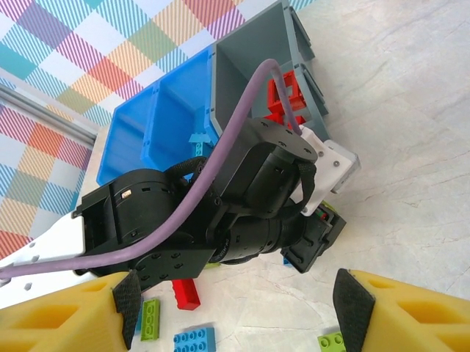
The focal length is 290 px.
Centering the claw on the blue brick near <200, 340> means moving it 0.047 m left and 0.318 m down.
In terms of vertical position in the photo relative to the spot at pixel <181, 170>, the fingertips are further down.
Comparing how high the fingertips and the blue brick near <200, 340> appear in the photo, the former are higher.
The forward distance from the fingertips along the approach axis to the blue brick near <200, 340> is 0.195 m.
